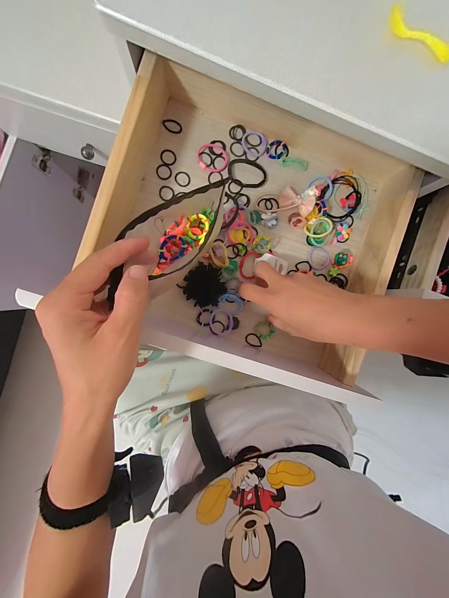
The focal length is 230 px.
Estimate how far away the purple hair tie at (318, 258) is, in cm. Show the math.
Edges: (319, 247), (319, 270)
Physical span ≈ 3.4 cm
Apparent span = 270 - 247 = 23 px
Depth = focal length × physical span / apparent span = 230 × 3.4 / 23 = 34.0 cm
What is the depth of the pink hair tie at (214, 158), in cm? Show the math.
Edges: (196, 157), (228, 157)
Physical span ≈ 4.4 cm
Apparent span = 228 - 196 = 32 px
Depth = focal length × physical span / apparent span = 230 × 4.4 / 32 = 31.6 cm
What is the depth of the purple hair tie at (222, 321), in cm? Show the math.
Edges: (218, 307), (218, 335)
Physical span ≈ 3.9 cm
Apparent span = 335 - 307 = 28 px
Depth = focal length × physical span / apparent span = 230 × 3.9 / 28 = 32.0 cm
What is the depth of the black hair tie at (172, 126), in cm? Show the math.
Edges: (162, 122), (182, 129)
Physical span ≈ 2.9 cm
Apparent span = √((182 - 162)² + (129 - 122)²) = 21 px
Depth = focal length × physical span / apparent span = 230 × 2.9 / 21 = 31.8 cm
